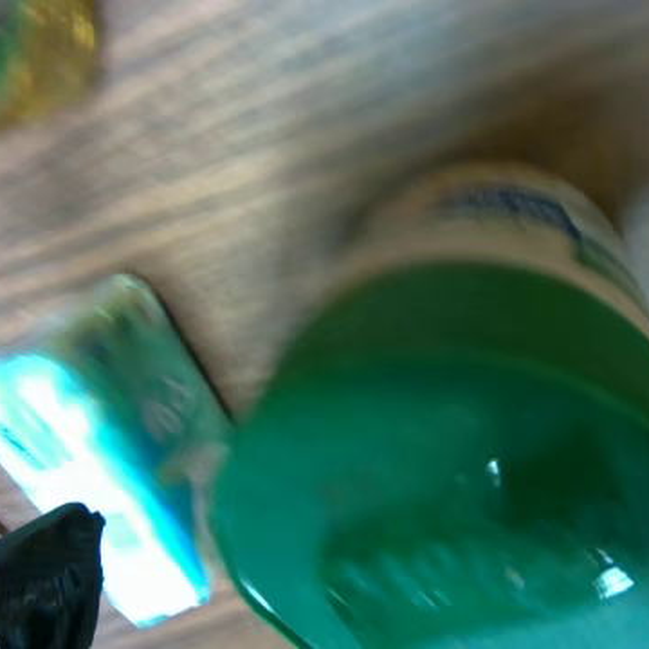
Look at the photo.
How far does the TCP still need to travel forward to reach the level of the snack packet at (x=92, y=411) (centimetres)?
3.7 centimetres
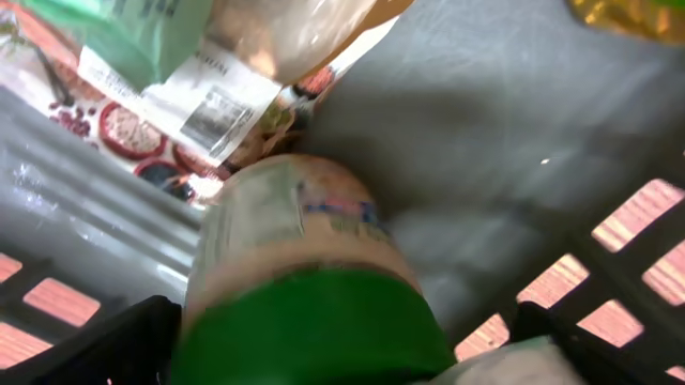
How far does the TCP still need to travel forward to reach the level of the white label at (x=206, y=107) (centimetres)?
3.6 centimetres
